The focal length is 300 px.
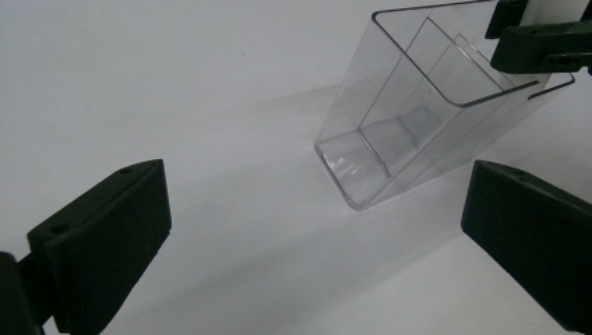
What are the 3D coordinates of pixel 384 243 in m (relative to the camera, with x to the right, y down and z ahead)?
(0.056, 0.048, 0.192)

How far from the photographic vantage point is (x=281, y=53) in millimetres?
262

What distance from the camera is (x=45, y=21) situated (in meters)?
0.224

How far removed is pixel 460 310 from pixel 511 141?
0.171 m

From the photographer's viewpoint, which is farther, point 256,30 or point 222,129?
point 256,30

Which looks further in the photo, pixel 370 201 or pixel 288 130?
pixel 288 130

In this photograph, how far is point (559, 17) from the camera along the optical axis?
0.160 meters

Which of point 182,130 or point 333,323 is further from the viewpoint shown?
point 182,130

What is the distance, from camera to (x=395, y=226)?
0.655ft

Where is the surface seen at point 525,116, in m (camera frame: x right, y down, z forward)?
(0.147, -0.033, 0.193)

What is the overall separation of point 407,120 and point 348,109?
0.042m

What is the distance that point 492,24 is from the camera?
172 millimetres

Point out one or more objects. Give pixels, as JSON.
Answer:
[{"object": "clear box", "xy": [418, 124]}]

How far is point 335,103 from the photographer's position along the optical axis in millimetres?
180

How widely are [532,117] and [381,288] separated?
0.249 m

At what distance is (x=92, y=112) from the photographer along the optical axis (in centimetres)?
19.4

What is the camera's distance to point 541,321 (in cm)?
18.7

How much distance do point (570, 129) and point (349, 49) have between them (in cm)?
23.5
